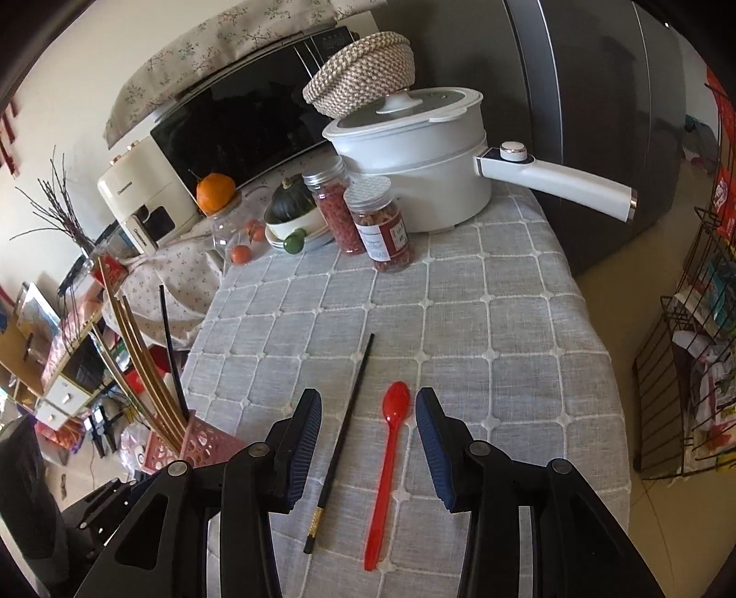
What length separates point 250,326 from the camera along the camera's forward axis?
1.343 feet

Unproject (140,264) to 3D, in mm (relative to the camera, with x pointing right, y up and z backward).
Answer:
(-626, 162, -571)

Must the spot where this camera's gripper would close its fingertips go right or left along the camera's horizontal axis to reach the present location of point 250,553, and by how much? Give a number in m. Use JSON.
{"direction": "left", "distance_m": 0.026}

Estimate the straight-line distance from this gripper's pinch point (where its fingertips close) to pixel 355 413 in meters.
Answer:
0.16

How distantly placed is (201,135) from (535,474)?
0.66 metres

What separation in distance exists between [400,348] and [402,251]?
0.13m

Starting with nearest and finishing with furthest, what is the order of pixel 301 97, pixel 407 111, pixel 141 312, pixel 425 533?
pixel 425 533 < pixel 407 111 < pixel 301 97 < pixel 141 312

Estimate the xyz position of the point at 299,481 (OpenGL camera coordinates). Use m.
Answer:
(-0.023, -0.051, -0.080)

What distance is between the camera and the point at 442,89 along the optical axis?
31.9cm

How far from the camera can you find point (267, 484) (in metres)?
0.07

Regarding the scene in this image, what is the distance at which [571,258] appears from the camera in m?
0.52

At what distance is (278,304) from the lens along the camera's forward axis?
416 millimetres

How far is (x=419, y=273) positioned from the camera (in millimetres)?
357

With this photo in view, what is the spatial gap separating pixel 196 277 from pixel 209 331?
26.4 cm

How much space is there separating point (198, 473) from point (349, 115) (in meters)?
0.45

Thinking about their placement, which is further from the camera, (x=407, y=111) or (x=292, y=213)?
(x=292, y=213)

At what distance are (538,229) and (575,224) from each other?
231 mm

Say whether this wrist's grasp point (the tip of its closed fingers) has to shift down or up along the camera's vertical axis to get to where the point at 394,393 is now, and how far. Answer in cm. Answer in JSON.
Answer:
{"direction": "down", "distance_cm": 3.1}

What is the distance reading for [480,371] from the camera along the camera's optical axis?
257 millimetres

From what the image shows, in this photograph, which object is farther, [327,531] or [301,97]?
[301,97]

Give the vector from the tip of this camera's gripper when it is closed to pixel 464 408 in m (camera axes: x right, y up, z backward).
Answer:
(0.086, -0.041, -0.113)

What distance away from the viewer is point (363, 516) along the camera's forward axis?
21.1 cm

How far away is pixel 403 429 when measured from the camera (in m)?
0.25

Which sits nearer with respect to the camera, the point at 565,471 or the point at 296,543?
the point at 565,471

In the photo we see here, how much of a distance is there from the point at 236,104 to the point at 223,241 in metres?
0.28

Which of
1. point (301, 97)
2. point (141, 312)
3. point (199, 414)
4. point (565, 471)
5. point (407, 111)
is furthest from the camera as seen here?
point (141, 312)

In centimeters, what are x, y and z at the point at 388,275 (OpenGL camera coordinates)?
(2.4, 6.5, -37.5)
